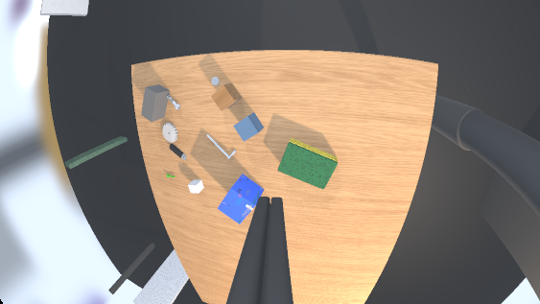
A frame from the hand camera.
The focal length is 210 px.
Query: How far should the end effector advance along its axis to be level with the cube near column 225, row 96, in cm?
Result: 28.2 cm
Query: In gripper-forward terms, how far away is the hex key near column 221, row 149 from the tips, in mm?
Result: 302 mm
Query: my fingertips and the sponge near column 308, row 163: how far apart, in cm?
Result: 28.4 cm
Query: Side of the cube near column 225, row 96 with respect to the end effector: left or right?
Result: Left
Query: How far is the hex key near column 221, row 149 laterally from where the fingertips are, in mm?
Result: 142 mm left
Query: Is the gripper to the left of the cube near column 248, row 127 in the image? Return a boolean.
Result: False
